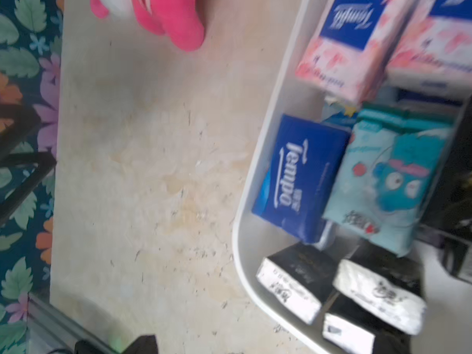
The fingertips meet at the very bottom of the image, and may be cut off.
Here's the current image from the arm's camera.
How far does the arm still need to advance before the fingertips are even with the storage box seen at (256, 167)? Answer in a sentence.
The fingertips would draw level with the storage box seen at (256, 167) after a forward move of 10.9 cm.
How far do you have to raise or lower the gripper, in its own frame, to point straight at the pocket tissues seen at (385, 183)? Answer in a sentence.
The up/down move of the end effector in its own frame that lines it up with the pocket tissues seen at (385, 183) is 3.2 cm up.
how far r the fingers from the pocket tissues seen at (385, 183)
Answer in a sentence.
Right now, the pocket tissues seen at (385, 183) are 10.5 cm from the gripper tips.
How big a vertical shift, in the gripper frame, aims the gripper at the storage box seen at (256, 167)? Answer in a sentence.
In the tool frame, the up-or-down offset from the tool line to the storage box seen at (256, 167) is 2.7 cm up.
